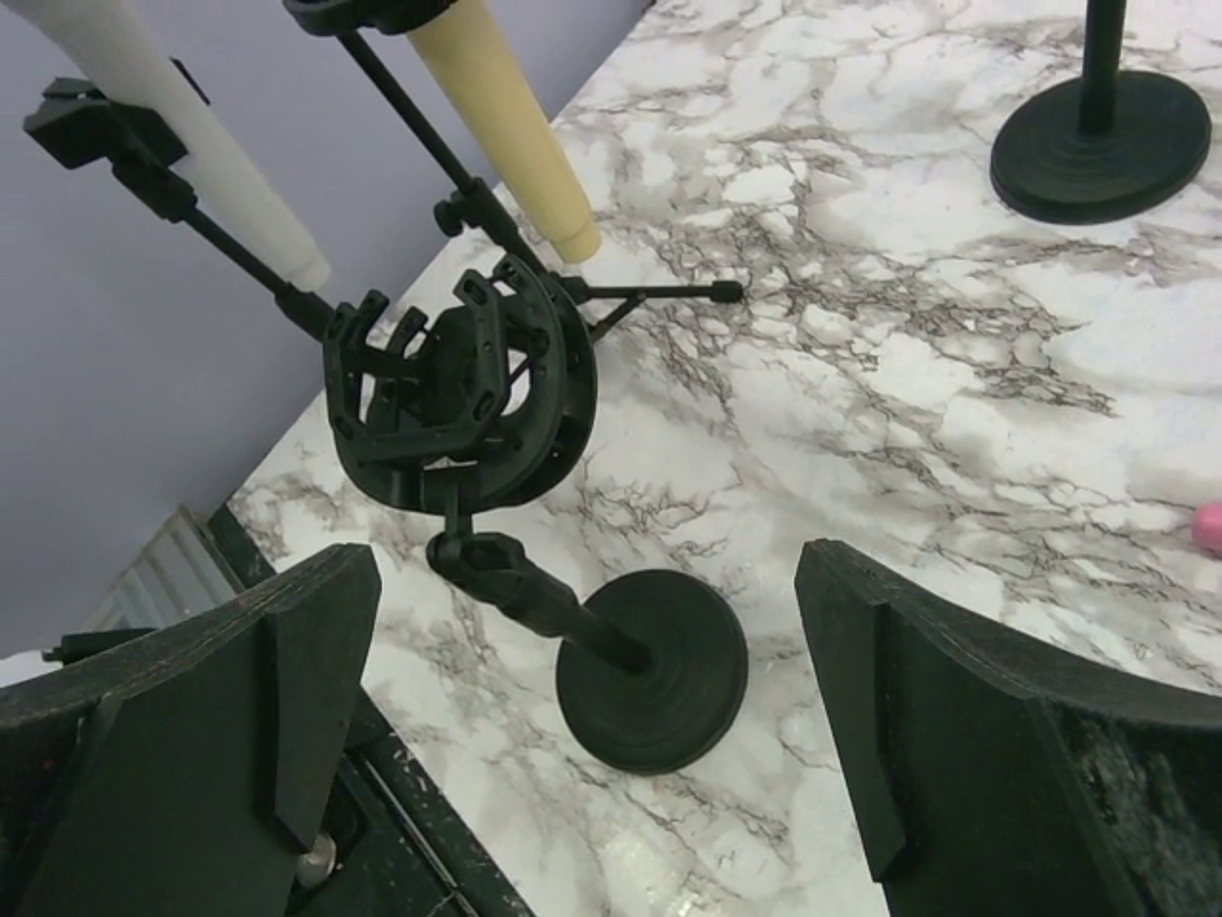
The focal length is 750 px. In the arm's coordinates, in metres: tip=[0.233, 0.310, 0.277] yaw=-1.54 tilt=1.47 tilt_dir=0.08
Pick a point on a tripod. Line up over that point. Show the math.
Tripod: at (652, 667)
Where the gripper would land: (841, 784)
Error right in the image ≈ -0.085 m
Error up in the image ≈ 0.064 m
Image right, in the arm's axes = (cos(yaw), sin(yaw)) = (cos(-1.54), sin(-1.54)) = (0.031, -1.000)
Image up, in the arm's axes = (-sin(yaw), cos(yaw)) = (1.000, 0.031)
Move = error right · image right + error up · image up = -0.085 · (0.031, -1.000) + 0.064 · (1.000, 0.031) = (0.061, 0.087) m
Goal = tip + move = (0.233, 0.310) + (0.061, 0.087) = (0.294, 0.397) m
Length of the move = √(0.061² + 0.087²) = 0.106 m
Lined up before moving (within 0.02 m)? 0.106 ≥ 0.02, so no
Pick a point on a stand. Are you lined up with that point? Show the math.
Stand: at (1104, 144)
Where the gripper would land: (841, 784)
Error right in the image ≈ 0.212 m
Error up in the image ≈ 0.317 m
Image right, in the arm's axes = (cos(yaw), sin(yaw)) = (cos(-1.54), sin(-1.54)) = (0.031, -1.000)
Image up, in the arm's axes = (-sin(yaw), cos(yaw)) = (1.000, 0.031)
Move = error right · image right + error up · image up = 0.212 · (0.031, -1.000) + 0.317 · (1.000, 0.031) = (0.324, -0.202) m
Goal = tip + move = (0.233, 0.310) + (0.324, -0.202) = (0.557, 0.108) m
Length of the move = √(0.324² + (-0.202)²) = 0.382 m
Lined up (within 0.02 m)? 0.382 ≥ 0.02, so no
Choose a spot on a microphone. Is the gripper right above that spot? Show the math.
Microphone: at (464, 52)
Where the gripper would land: (841, 784)
Error right in the image ≈ -0.056 m
Error up in the image ≈ 0.234 m
Image right, in the arm's axes = (cos(yaw), sin(yaw)) = (cos(-1.54), sin(-1.54)) = (0.031, -1.000)
Image up, in the arm's axes = (-sin(yaw), cos(yaw)) = (1.000, 0.031)
Move = error right · image right + error up · image up = -0.056 · (0.031, -1.000) + 0.234 · (1.000, 0.031) = (0.232, 0.063) m
Goal = tip + move = (0.233, 0.310) + (0.232, 0.063) = (0.465, 0.373) m
Length of the move = √(0.232² + 0.063²) = 0.240 m
Lined up (within 0.02 m)? 0.240 ≥ 0.02, so no
